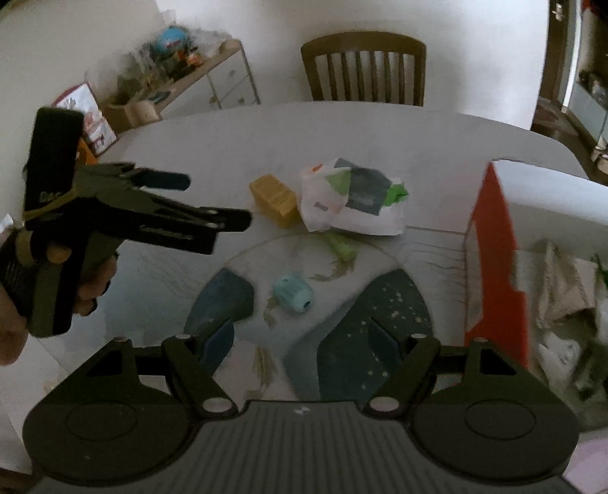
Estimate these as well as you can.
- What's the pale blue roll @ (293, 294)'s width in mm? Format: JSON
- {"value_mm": 34}
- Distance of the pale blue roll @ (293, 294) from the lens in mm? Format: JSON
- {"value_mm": 259}
